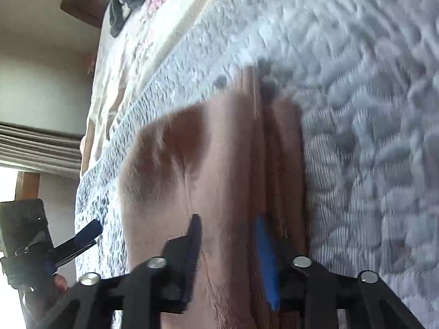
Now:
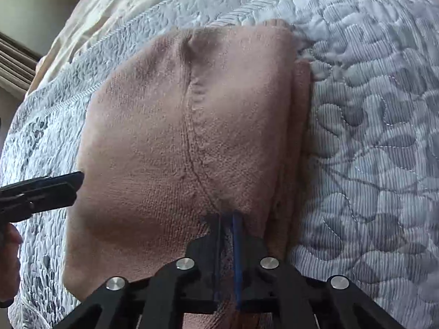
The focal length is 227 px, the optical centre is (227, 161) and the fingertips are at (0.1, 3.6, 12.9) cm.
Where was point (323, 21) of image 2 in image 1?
[291, 47]
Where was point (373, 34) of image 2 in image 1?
[339, 40]
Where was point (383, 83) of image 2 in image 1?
[363, 98]
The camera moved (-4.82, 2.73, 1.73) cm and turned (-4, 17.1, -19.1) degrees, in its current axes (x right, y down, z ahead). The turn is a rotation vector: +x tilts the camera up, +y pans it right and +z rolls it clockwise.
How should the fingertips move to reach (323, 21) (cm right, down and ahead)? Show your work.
Match in image 1: (291, 47)
Lens distortion: too large to triangulate
Estimated depth ≈ 15.5 cm
Right of the camera ≈ 8.2 cm
Down from the camera ≈ -12.1 cm
Offset = (right, down, depth) - fingertips = (8.2, -12.1, 15.5) - (0.1, 3.6, 12.9) = (8.1, -15.7, 2.6) cm
Between the fingers? no
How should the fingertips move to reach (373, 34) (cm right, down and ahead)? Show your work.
Match in image 1: (339, 40)
Lens distortion: too large to triangulate
Estimated depth ≈ 12.4 cm
Right of the camera ≈ 11.0 cm
Down from the camera ≈ -9.6 cm
Offset = (right, down, depth) - fingertips = (11.0, -9.6, 12.4) - (0.1, 3.6, 12.9) = (10.9, -13.2, -0.5) cm
Between the fingers? no
